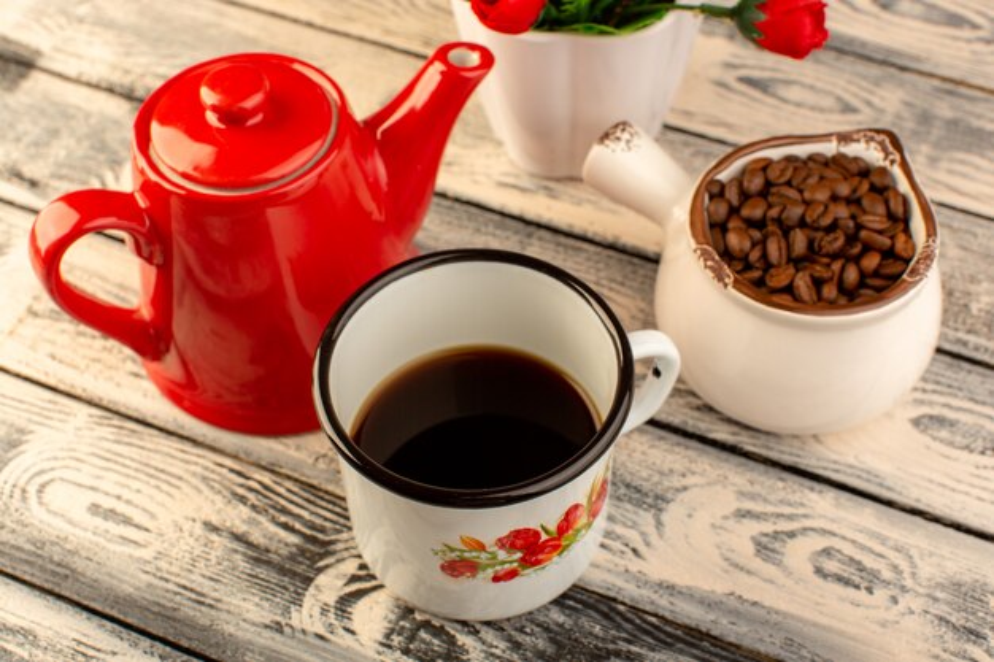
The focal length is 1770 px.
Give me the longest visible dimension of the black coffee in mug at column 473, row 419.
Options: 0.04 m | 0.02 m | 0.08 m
0.08 m

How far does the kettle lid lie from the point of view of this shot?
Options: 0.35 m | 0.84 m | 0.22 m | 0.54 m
0.54 m

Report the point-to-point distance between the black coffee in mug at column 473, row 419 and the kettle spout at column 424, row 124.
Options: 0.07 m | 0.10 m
0.10 m

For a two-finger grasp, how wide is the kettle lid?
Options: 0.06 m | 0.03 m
0.06 m

